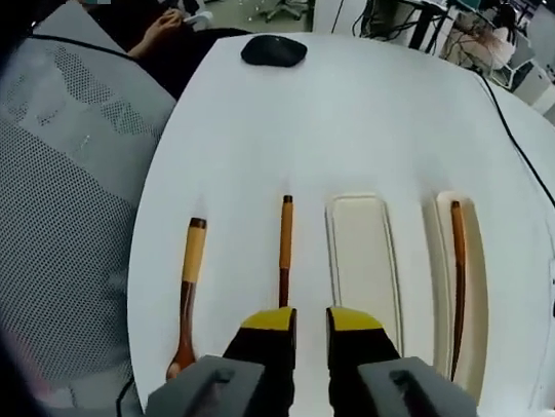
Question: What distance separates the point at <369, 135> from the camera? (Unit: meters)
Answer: 0.212

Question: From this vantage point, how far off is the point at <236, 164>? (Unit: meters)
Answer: 0.210

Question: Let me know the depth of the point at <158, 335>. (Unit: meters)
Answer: 0.153

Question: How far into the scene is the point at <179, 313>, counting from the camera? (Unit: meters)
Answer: 0.161

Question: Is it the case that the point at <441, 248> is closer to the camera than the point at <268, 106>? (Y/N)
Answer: Y.

